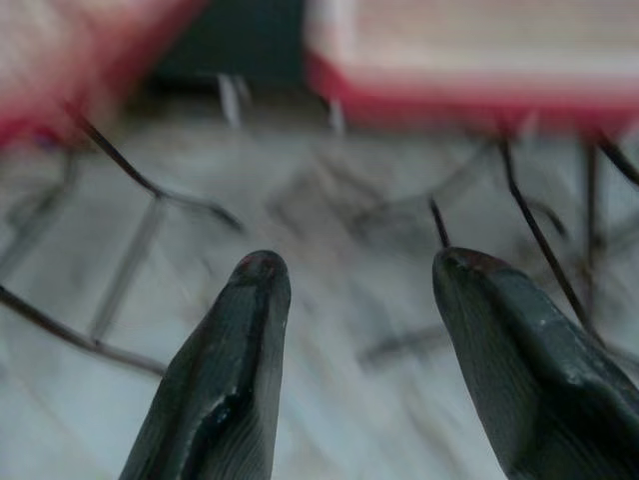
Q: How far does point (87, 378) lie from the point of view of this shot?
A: approx. 83.1 cm
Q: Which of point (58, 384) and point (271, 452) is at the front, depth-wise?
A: point (271, 452)
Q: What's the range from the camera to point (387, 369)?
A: approx. 86.5 cm
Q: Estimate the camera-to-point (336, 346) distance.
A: approx. 89.3 cm
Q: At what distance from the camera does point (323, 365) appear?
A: approx. 86.2 cm
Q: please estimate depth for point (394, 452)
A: approx. 76.2 cm
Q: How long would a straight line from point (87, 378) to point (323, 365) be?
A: approx. 49.9 cm
